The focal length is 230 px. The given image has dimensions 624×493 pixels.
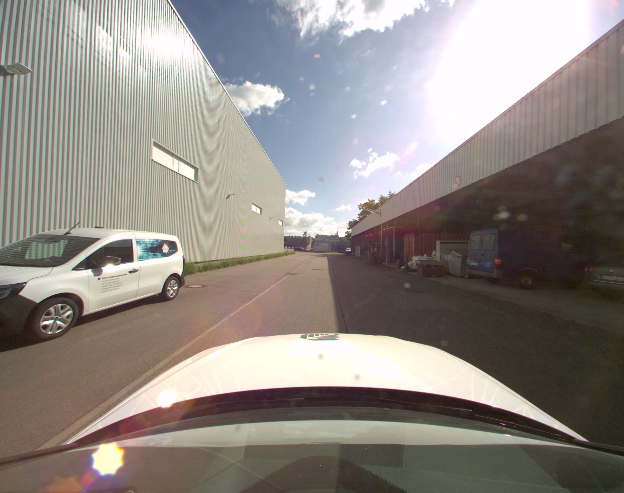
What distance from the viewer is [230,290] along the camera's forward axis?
324 inches

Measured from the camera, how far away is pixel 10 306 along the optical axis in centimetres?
313

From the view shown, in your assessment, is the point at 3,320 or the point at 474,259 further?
the point at 474,259

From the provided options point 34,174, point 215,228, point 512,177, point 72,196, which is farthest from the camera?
point 215,228

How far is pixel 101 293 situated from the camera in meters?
4.36

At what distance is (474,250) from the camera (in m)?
10.1

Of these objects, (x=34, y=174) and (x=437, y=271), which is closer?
(x=34, y=174)

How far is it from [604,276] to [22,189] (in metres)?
16.9

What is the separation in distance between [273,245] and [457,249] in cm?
3087

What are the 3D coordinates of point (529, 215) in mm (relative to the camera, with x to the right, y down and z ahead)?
(18254, -2476, 19963)

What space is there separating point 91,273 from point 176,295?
2530 millimetres

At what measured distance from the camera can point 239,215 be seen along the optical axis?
78.2 feet

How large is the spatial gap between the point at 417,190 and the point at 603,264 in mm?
8480

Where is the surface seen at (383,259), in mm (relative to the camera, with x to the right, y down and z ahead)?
(6425, 1378, 22409)

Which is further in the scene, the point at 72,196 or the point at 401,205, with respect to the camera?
the point at 401,205

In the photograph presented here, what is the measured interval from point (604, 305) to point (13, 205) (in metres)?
16.5

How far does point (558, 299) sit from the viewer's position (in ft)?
22.8

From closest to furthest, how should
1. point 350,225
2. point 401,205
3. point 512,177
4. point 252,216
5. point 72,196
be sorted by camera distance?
point 72,196 < point 512,177 < point 401,205 < point 252,216 < point 350,225

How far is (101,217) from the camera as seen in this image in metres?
9.30

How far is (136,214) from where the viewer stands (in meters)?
11.0

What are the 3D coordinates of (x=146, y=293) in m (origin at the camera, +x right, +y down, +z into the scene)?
(-3.99, 1.12, 5.48)

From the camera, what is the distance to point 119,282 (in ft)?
15.3

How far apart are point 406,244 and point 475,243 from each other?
24.6ft
